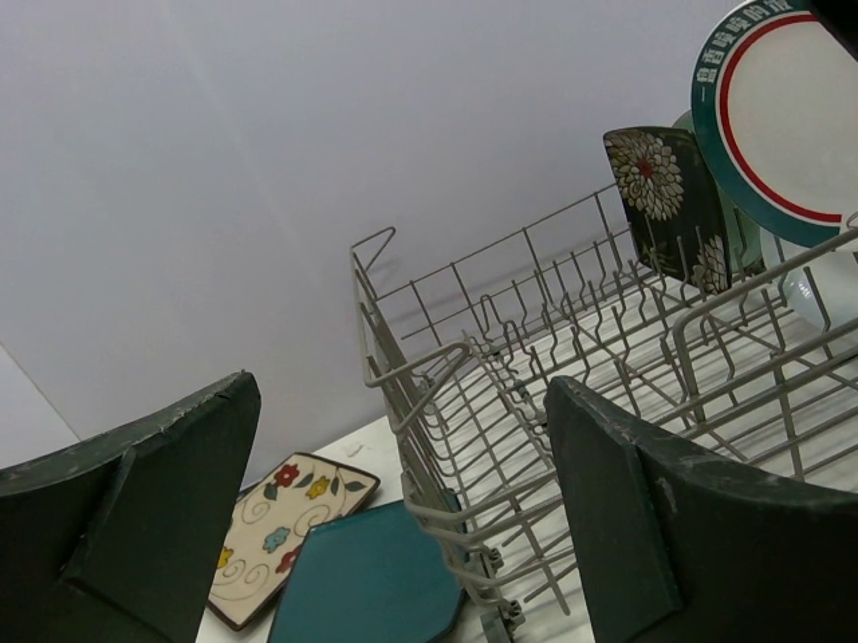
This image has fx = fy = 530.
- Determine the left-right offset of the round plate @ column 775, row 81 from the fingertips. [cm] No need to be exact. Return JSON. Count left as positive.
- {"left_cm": -27}
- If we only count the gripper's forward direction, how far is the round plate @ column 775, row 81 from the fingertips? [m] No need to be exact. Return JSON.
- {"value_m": 0.32}
